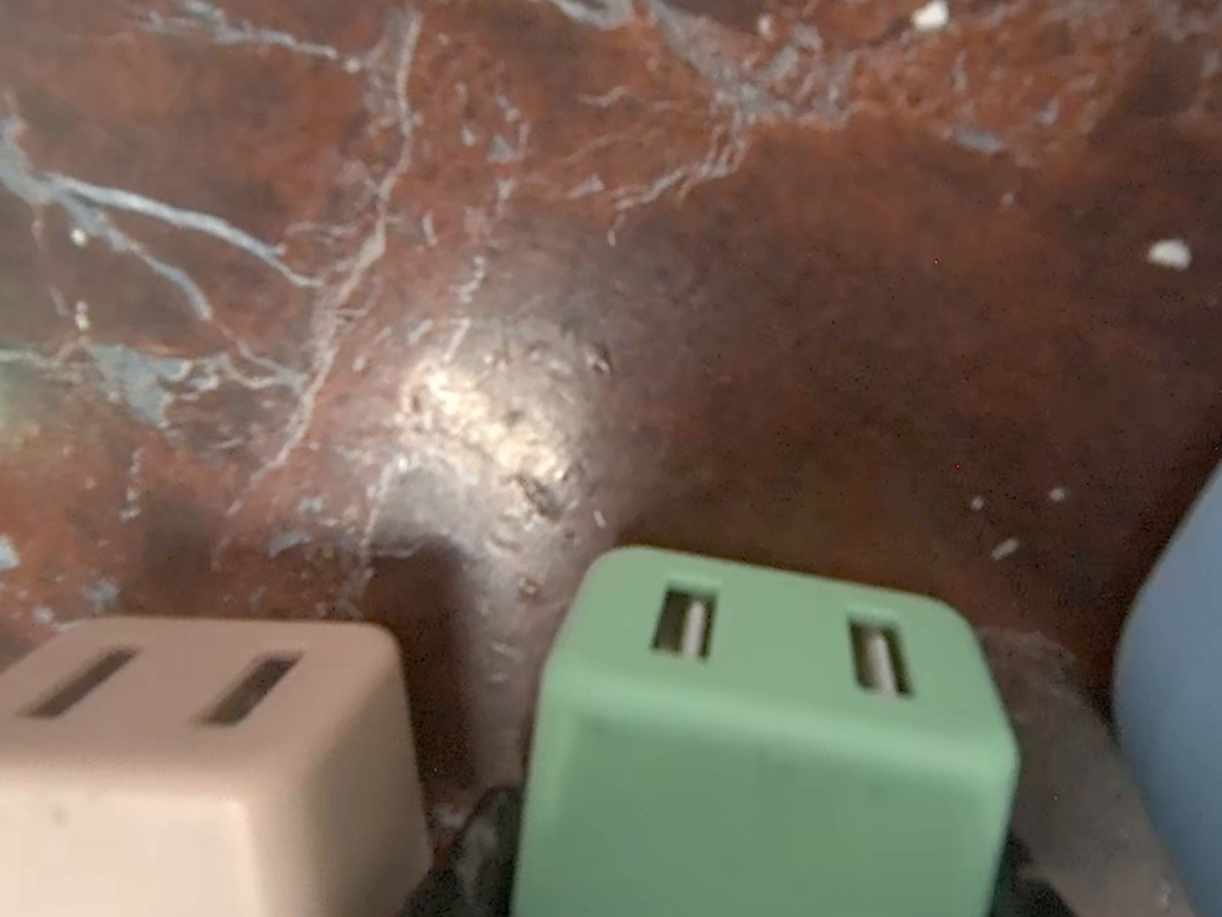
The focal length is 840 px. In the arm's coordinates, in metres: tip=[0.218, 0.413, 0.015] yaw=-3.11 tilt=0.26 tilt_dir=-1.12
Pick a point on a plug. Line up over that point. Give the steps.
Plug: at (772, 762)
Going straight down, the gripper lands at: (711, 827)
Error right in the picture ~ 0.008 m
Error up in the picture ~ 0.025 m
Picture right, in the arm's axes = (cos(yaw), sin(yaw)) = (cos(-3.11), sin(-3.11)) = (-1.000, -0.032)
Picture up, in the arm's axes = (-sin(yaw), cos(yaw)) = (0.032, -1.000)
Move = error right * picture right + error up * picture up = 0.008 * (-1.000, -0.032) + 0.025 * (0.032, -1.000) = (-0.007, -0.025) m
Target = tip + move = (0.218, 0.413) + (-0.007, -0.025) = (0.211, 0.388) m
Length of the move = sqrt((-0.007)**2 + (-0.025)**2) = 0.026 m
Already lined up (within 0.02 m)? 0.026 >= 0.02, so no
